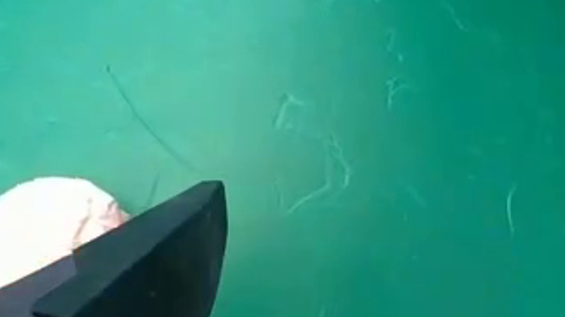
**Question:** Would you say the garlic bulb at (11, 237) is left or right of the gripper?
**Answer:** left

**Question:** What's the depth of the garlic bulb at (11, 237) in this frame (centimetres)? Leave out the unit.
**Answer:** 14.8

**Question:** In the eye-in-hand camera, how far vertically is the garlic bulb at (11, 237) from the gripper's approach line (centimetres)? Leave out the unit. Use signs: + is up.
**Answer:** -2.6

